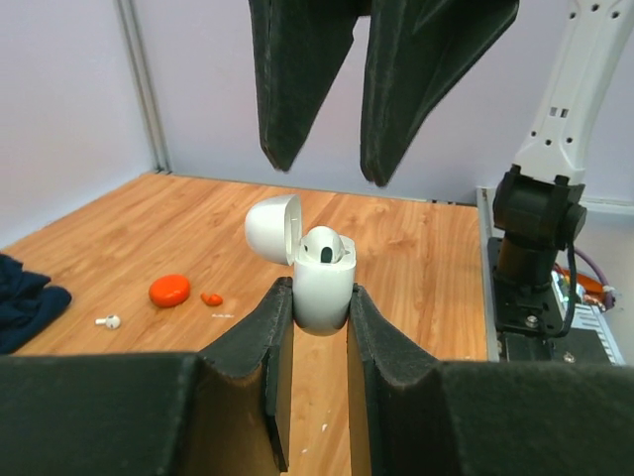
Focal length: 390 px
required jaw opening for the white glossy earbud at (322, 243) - 1.4 cm
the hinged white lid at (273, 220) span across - 1.9 cm
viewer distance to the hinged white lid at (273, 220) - 12.4 cm
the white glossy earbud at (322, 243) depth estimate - 12.4 cm
